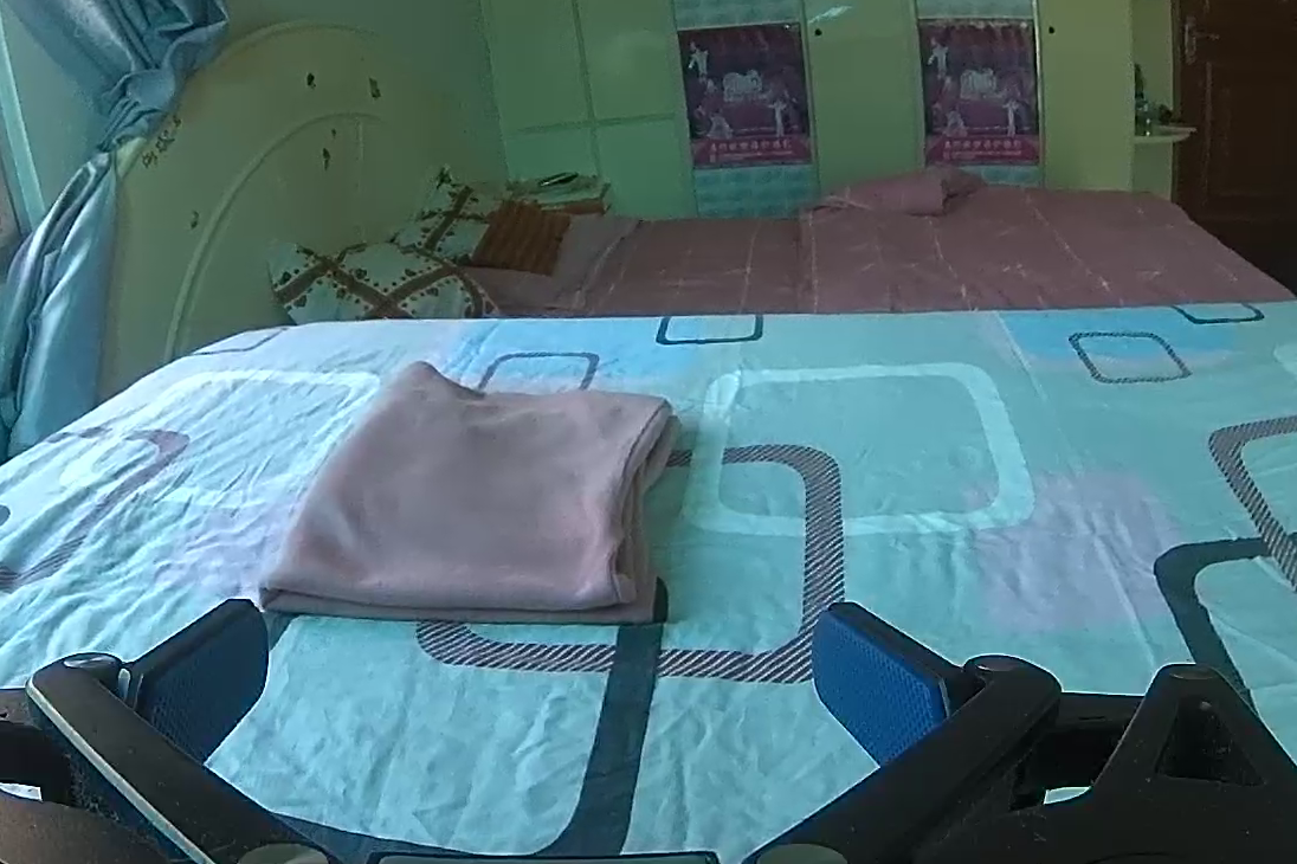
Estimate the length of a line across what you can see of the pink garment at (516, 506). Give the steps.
Actual size ≈ 22.6 cm
Opposite edges: (312, 482), (642, 521)
Size in pixels = √((642 − 312)² + (521 − 482)²) = 332 px
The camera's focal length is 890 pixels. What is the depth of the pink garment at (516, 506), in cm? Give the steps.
Distance from the camera = focal length × actual size ÷ size in pixels = 890 × 22.6 ÷ 332 = 60.6 cm
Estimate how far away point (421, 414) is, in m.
0.670
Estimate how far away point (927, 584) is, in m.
0.485
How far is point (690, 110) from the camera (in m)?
2.663
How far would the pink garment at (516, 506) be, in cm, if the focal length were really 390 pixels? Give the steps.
Distance from the camera = focal length × actual size ÷ size in pixels = 390 × 22.6 ÷ 332 = 26.5 cm
